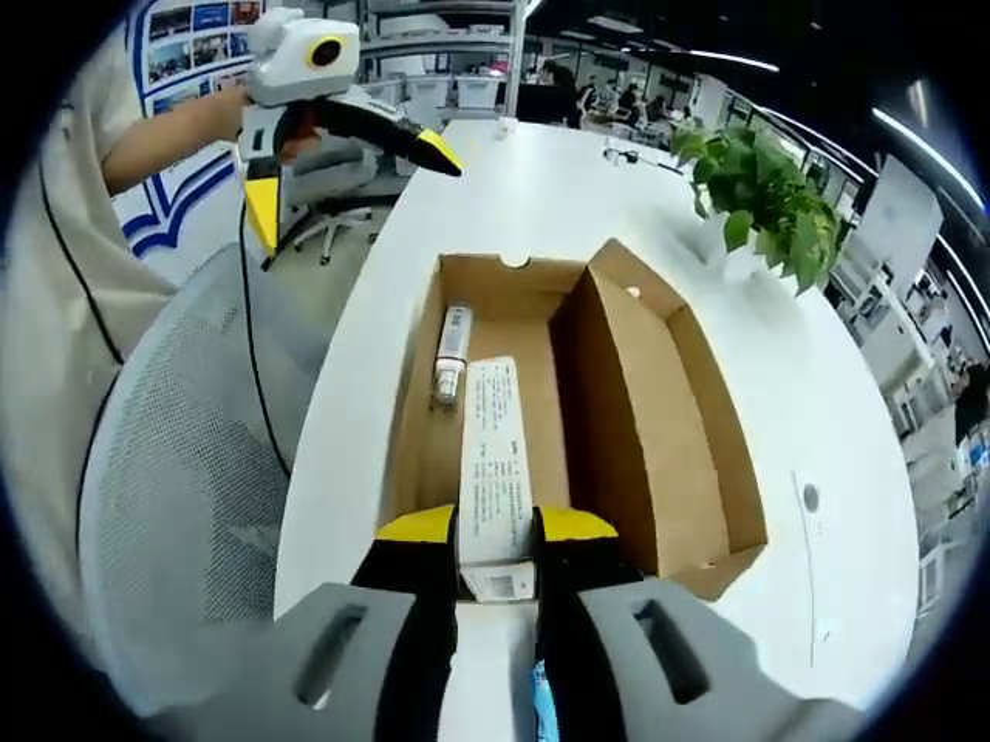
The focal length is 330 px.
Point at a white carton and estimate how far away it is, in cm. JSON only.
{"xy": [497, 495], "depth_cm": 11.4}
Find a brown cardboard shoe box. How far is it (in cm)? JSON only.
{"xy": [634, 432], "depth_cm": 20.4}
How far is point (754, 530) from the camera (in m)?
0.197
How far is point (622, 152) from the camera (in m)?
0.948
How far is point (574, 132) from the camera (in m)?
1.188
